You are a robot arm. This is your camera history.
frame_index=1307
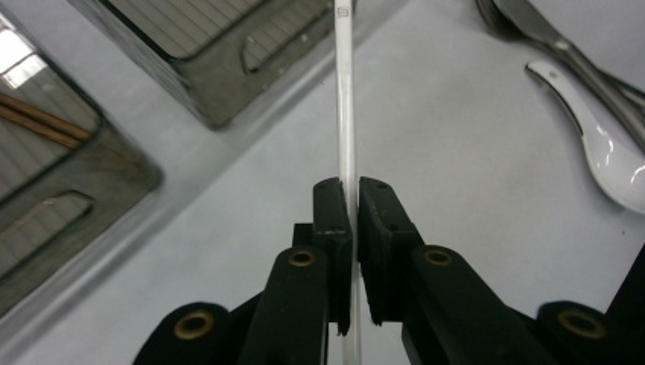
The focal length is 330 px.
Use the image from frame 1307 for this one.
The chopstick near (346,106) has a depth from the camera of 96 mm.
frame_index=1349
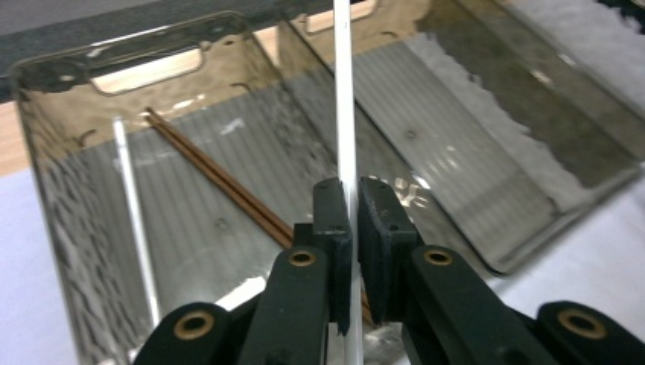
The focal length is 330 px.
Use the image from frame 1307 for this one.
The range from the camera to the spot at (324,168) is 220 mm.
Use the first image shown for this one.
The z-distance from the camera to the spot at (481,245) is 212 mm.
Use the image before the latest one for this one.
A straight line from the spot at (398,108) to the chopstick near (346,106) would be 152 mm long.
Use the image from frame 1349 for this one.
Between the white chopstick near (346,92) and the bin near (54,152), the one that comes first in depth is the white chopstick.
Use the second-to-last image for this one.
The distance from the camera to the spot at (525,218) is 220 mm.
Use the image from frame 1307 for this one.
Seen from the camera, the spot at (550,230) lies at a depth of 218 mm.
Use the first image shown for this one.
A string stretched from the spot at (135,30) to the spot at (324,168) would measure 127 mm.
